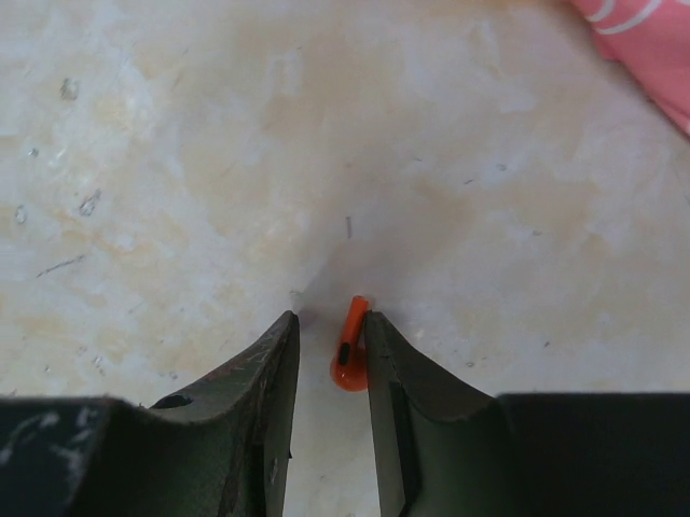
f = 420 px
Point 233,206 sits 0.147m from the camera.
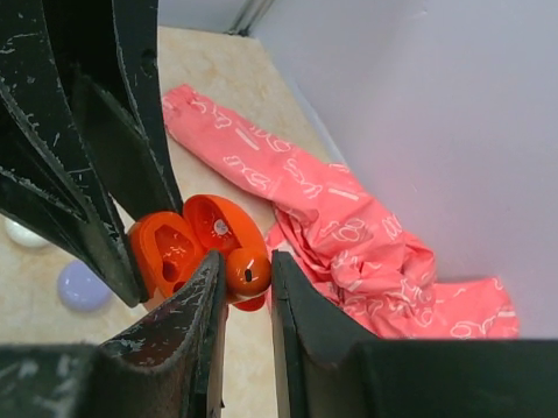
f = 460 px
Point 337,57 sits 0.772m from the camera.
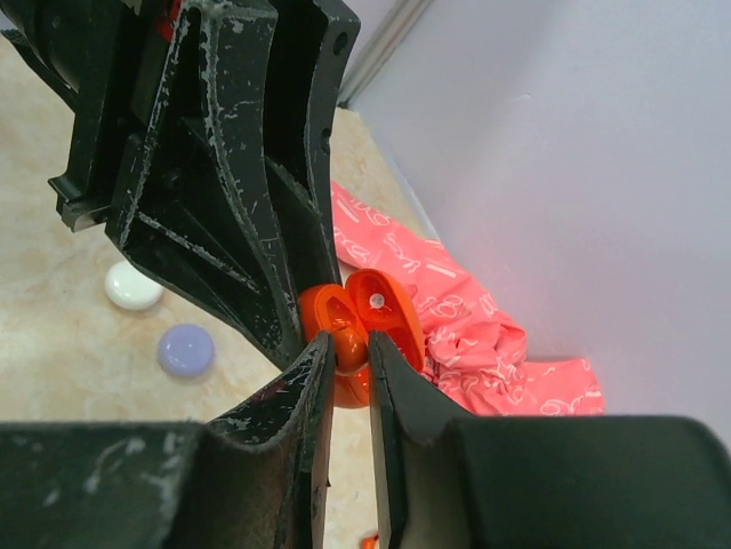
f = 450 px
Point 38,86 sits 0.471m from the camera.
